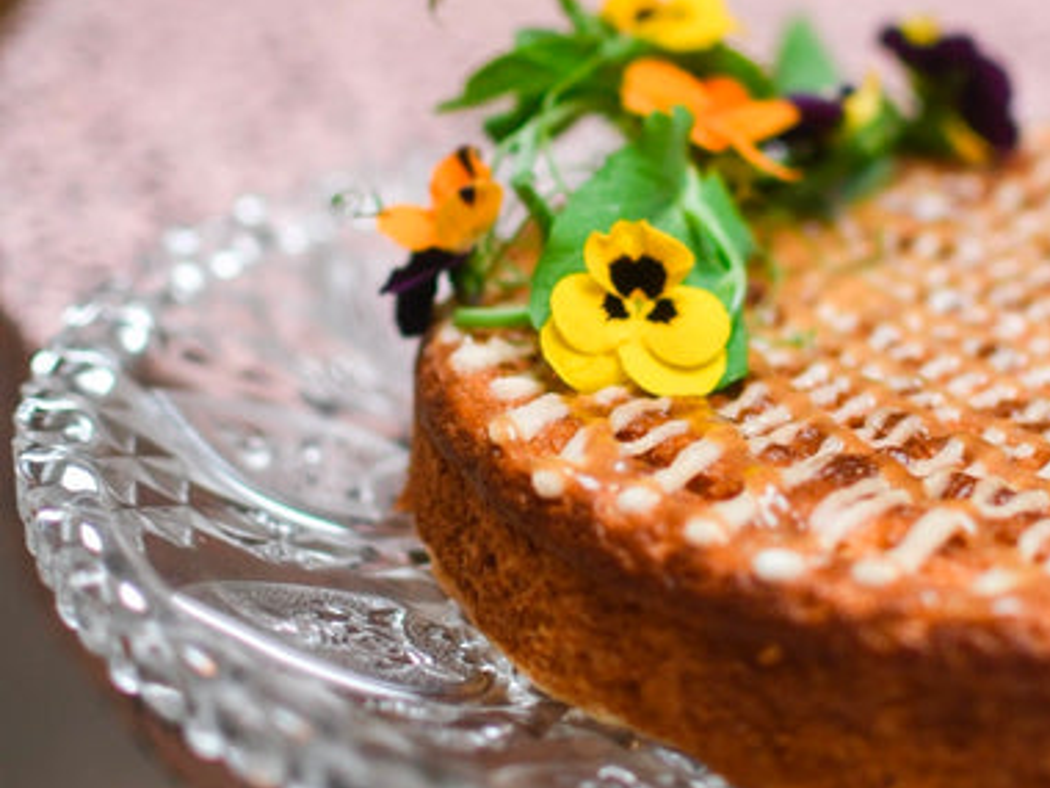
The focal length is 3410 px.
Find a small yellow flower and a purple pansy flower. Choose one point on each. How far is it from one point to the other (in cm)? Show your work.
Small yellow flower: pixel (636, 316), depth: about 46.8 cm
Purple pansy flower: pixel (957, 78), depth: about 55.7 cm
Offset across the image: about 6.3 cm
Depth offset = 55.7 - 46.8 = 8.9 cm
Distance = sqrt(offset across the image^2 + depth offset^2) = sqrt(6.3^2 + 8.9^2) = 10.9 cm
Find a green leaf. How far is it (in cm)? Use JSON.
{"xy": [620, 197], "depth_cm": 48.1}
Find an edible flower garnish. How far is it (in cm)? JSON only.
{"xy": [656, 161], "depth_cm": 48.5}
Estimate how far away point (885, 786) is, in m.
0.420
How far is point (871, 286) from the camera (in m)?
0.511
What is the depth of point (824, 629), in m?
0.423
